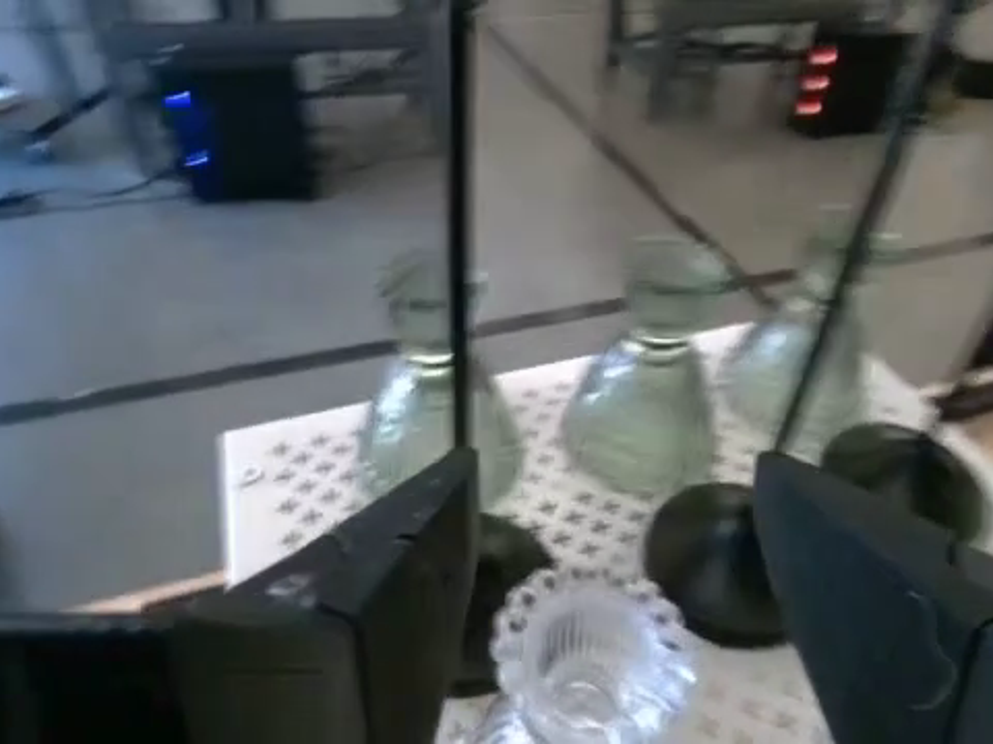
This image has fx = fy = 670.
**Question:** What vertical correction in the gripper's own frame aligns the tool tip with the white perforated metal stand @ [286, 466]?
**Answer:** It's 7.6 centimetres down.

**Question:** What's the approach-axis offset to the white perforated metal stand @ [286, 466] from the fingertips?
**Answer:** That'd be 15.6 centimetres.

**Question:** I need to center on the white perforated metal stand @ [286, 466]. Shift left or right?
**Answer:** Left, I think.

